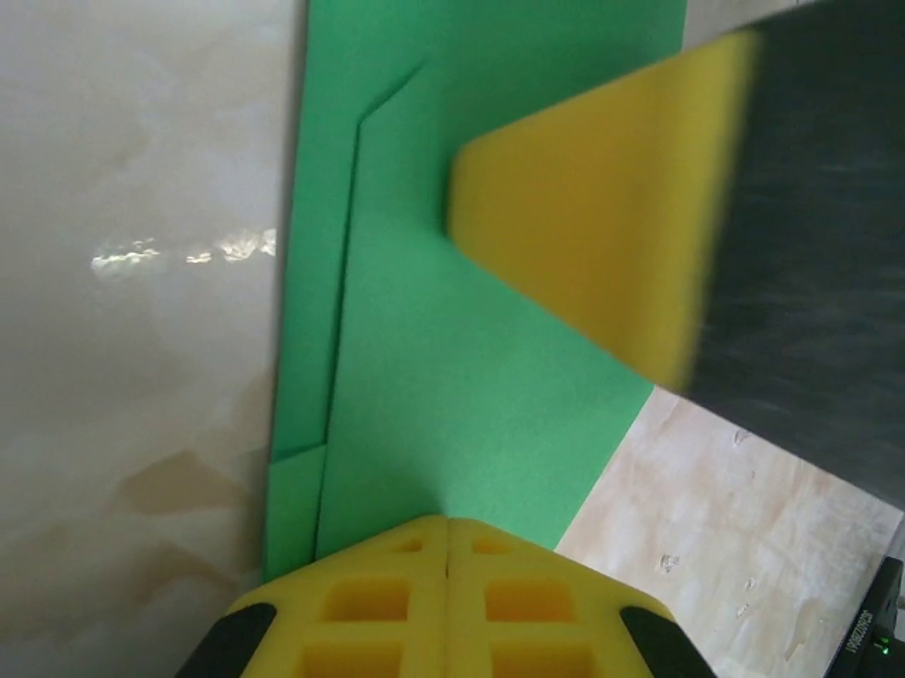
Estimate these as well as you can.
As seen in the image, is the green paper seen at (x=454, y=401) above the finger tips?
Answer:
Yes.
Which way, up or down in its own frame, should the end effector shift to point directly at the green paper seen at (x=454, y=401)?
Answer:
Up.
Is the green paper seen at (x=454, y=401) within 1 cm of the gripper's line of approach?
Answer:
No.
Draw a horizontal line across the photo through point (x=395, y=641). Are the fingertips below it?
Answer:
No.
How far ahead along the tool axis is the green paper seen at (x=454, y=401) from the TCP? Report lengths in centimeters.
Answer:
1.0 cm.
